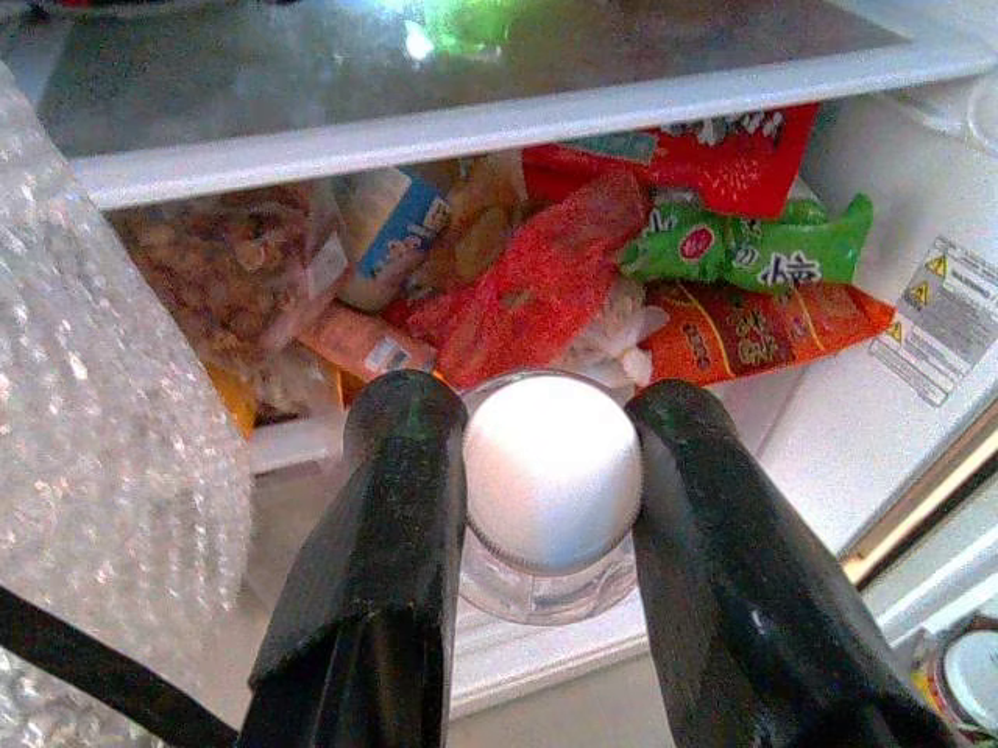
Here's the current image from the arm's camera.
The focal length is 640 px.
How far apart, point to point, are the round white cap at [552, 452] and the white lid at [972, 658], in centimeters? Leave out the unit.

49.9

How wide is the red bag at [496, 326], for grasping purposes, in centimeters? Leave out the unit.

6.6

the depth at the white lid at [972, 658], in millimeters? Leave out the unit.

431

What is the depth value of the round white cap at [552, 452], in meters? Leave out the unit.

0.090

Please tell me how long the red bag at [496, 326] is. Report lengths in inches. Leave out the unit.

6.2

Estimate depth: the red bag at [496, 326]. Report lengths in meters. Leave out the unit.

0.383

